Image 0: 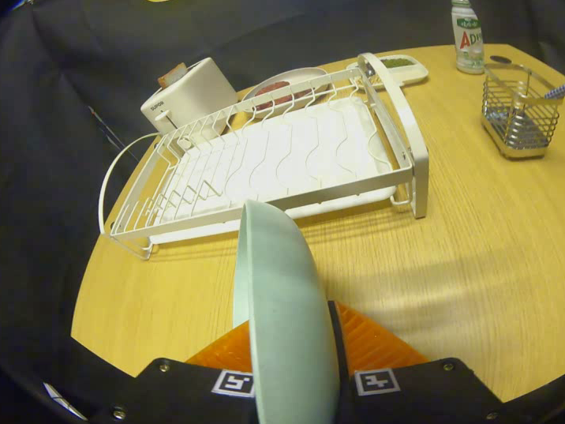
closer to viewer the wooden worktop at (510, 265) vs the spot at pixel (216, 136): wooden worktop at (510, 265)
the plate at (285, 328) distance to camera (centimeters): 8
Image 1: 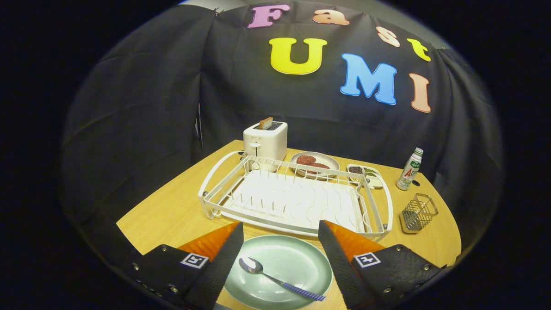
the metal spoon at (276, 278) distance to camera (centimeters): 17
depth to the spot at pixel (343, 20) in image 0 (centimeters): 53
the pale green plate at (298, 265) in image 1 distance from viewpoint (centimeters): 20
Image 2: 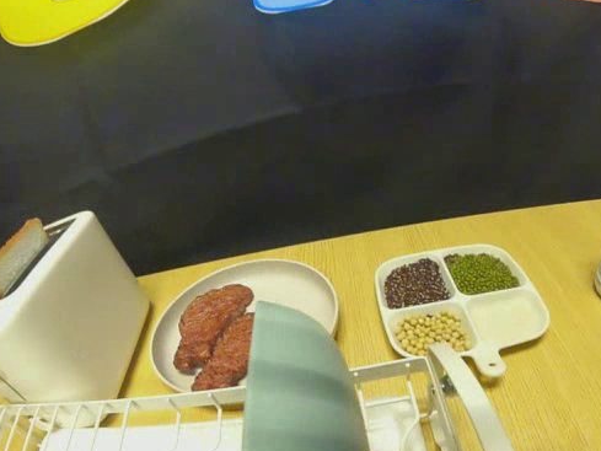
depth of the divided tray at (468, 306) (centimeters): 36
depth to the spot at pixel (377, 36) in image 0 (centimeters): 56
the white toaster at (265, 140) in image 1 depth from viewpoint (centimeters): 47
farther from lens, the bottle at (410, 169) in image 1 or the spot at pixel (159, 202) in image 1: bottle at (410, 169) in image 1
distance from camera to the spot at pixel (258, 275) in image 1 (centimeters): 18
